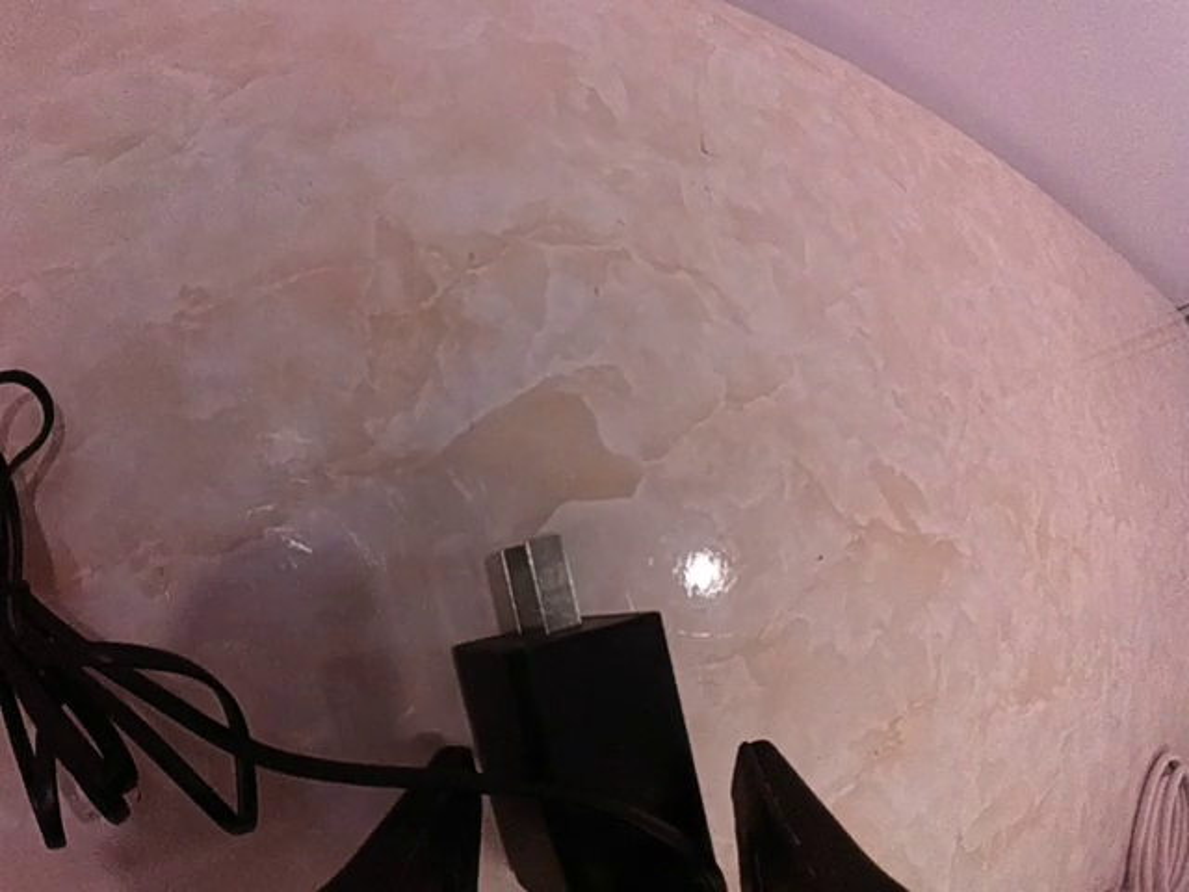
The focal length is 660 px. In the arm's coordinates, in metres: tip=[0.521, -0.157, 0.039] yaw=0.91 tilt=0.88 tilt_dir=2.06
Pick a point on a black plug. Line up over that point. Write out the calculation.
Black plug: at (576, 716)
Spot straight below the gripper: (604, 771)
Offset right in the picture ≈ -0.009 m
Offset up in the picture ≈ 0.010 m
Picture right, in the arm's axes = (cos(yaw), sin(yaw)) = (cos(0.91), sin(0.91)) = (0.614, 0.790)
Picture up, in the arm's axes = (-sin(yaw), cos(yaw)) = (-0.790, 0.614)
Move = offset right × picture right + offset up × picture up = -0.009 × (0.614, 0.790) + 0.010 × (-0.790, 0.614) = (-0.013, -0.001) m
Target = tip + move = (0.521, -0.157) + (-0.013, -0.001) = (0.508, -0.158) m
Distance to move = √((-0.013)² + (-0.001)²) = 0.013 m
Lined up to begin with (within 0.02 m)? 0.013 < 0.02, so yes
